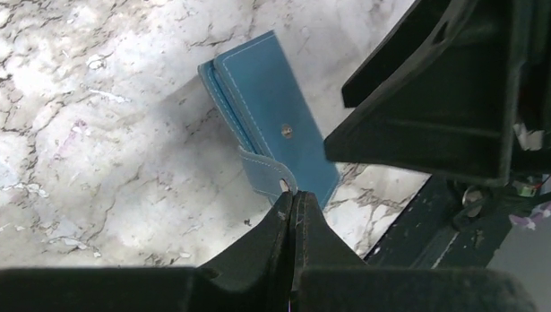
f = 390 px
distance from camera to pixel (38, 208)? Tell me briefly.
In camera coordinates, pixel (38, 208) has a depth of 0.195 m.
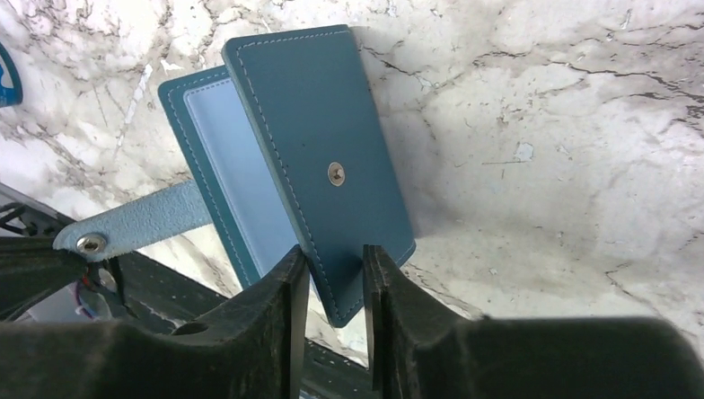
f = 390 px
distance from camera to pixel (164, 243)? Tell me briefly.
In camera coordinates, pixel (164, 243) has a depth of 0.330 m.
